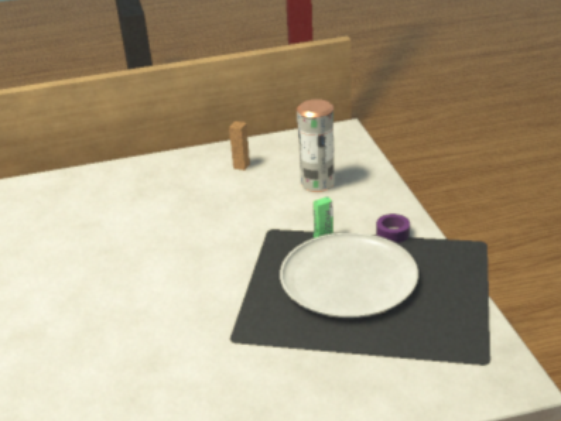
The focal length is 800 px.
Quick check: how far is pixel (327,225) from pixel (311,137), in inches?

6

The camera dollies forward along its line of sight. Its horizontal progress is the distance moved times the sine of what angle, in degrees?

57

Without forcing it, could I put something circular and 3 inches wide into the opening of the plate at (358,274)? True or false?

True.

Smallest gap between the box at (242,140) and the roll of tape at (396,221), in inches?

11

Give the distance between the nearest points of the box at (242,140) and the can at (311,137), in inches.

4

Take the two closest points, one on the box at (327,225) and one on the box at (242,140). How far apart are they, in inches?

9

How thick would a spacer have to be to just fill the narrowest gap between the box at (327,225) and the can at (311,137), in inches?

4

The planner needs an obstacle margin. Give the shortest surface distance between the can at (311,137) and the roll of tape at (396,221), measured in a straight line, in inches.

5

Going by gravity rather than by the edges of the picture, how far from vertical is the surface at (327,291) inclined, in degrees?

90

